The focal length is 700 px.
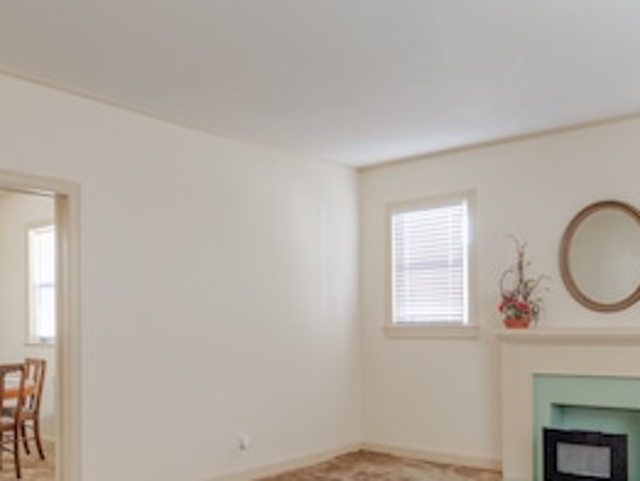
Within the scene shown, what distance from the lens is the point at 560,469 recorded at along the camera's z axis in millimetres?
5028

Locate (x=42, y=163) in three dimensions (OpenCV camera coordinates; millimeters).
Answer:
(-1688, -449, 4205)

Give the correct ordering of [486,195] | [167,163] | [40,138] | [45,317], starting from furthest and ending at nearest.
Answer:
1. [45,317]
2. [486,195]
3. [167,163]
4. [40,138]

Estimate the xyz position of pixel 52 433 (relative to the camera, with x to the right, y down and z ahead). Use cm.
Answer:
(-278, 200, 682)

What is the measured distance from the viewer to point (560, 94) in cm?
483

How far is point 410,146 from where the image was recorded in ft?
19.9

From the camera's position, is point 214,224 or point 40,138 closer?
point 40,138

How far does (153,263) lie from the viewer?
4.78 meters

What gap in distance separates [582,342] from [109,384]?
339 cm

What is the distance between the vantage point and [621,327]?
206 inches

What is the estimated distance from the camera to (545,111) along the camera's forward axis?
520 centimetres

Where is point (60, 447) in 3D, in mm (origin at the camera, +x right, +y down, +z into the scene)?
(-1650, 1314, 4155)

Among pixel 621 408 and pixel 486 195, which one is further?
pixel 486 195

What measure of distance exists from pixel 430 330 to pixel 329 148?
180cm

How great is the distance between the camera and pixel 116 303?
449 centimetres

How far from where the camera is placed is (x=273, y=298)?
5.75 metres

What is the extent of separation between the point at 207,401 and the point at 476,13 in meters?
3.12

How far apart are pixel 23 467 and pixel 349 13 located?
15.3 ft

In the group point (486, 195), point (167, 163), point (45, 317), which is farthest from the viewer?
point (45, 317)

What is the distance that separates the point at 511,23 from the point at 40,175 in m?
2.75

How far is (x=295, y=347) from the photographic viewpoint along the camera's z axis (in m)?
5.91

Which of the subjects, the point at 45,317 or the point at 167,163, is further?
the point at 45,317

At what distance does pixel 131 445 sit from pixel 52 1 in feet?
8.87
